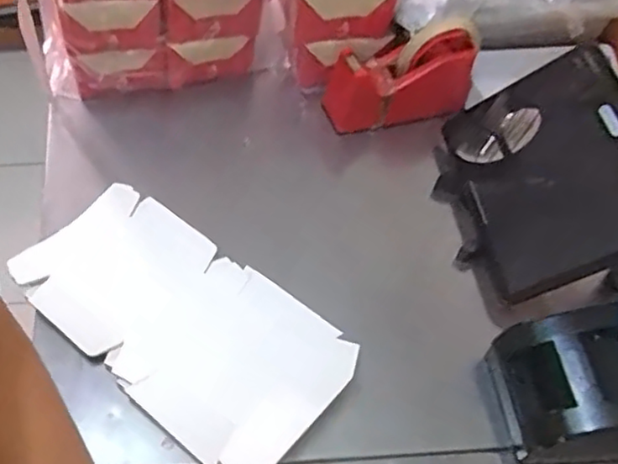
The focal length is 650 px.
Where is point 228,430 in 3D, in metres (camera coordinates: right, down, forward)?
(-0.068, 0.169, 0.531)

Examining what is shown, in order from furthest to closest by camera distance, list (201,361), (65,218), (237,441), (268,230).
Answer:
1. (268,230)
2. (65,218)
3. (201,361)
4. (237,441)

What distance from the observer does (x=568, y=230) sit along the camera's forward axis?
0.68 meters

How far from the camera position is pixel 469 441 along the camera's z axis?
58.2cm

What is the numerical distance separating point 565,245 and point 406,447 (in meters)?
0.25

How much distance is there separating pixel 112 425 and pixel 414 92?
1.676 feet

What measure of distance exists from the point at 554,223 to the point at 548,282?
0.205ft

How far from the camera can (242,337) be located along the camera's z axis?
0.59 meters

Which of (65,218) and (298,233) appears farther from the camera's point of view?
(298,233)

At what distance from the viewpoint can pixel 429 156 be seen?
0.82 meters

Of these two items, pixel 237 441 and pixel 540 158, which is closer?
pixel 237 441

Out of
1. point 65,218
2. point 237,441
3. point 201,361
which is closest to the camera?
point 237,441

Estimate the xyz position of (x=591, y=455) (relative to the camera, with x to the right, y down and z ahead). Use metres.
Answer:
(0.226, 0.187, 0.569)

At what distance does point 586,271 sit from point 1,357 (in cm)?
51.4

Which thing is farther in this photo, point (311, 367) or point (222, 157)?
point (222, 157)

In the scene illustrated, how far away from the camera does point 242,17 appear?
795 millimetres

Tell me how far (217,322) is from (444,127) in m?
0.37

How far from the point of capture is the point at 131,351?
576mm

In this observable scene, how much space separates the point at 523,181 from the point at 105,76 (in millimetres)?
483

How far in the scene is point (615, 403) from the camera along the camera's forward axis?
1.815 ft

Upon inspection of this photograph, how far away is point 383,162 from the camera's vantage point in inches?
32.87

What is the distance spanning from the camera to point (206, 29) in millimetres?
790

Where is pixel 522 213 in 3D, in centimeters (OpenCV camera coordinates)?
(20.5, -1.2, 71.6)
